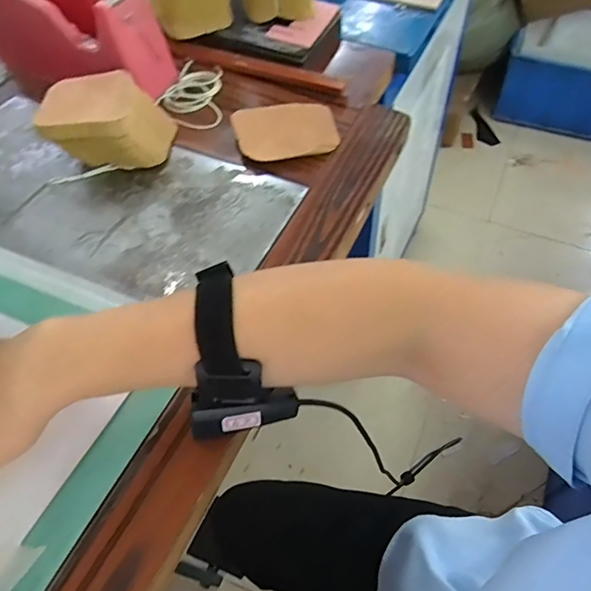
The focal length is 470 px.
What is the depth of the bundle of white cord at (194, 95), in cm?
51.6
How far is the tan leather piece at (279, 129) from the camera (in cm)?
48.3
